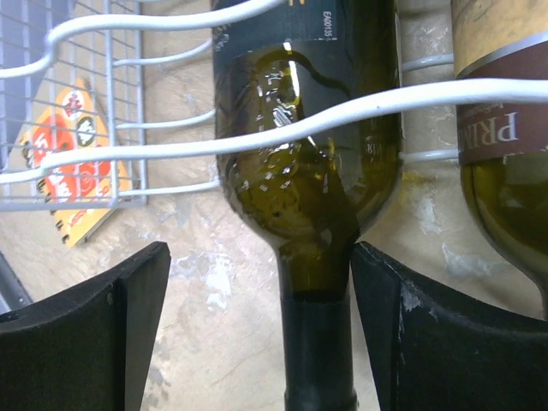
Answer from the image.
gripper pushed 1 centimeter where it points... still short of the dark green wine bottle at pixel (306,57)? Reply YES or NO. YES
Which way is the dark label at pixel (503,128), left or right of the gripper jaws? right
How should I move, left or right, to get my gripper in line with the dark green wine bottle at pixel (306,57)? right
